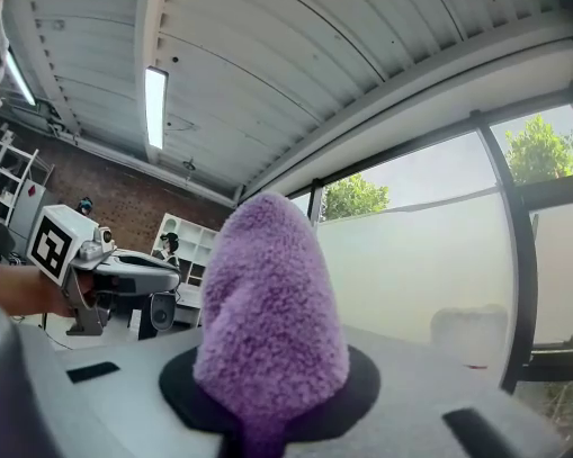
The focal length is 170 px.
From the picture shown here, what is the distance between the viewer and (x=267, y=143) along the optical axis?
6.762 feet

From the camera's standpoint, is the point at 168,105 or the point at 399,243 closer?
the point at 399,243

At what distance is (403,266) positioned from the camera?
3.472ft

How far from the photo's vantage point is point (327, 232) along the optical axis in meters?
1.77

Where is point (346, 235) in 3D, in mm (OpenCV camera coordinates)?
(559, 62, 1558)

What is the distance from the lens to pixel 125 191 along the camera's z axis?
230.9 centimetres

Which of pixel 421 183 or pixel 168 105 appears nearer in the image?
pixel 421 183

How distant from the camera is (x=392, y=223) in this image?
1.23 meters

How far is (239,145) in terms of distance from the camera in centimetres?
217.2

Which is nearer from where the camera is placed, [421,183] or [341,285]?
[421,183]

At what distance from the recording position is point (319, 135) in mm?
1617

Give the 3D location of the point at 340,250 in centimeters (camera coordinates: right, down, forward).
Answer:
(50.7, 19.9, 155.9)

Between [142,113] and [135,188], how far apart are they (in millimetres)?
1508

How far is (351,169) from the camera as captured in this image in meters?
1.72

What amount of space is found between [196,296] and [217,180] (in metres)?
2.27

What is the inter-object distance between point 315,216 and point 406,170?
1.03 m

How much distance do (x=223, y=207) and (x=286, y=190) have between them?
1.63m

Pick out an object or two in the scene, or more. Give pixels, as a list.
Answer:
- fluffy purple cloth [272, 307]
